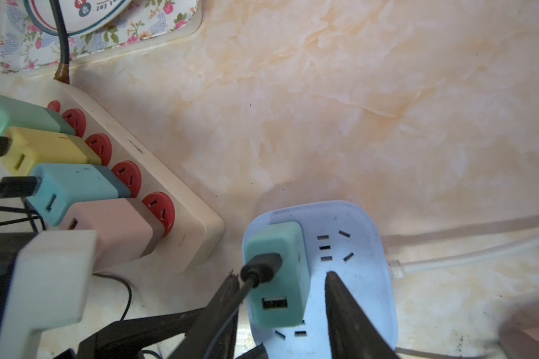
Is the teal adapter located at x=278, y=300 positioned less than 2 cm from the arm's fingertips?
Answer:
yep
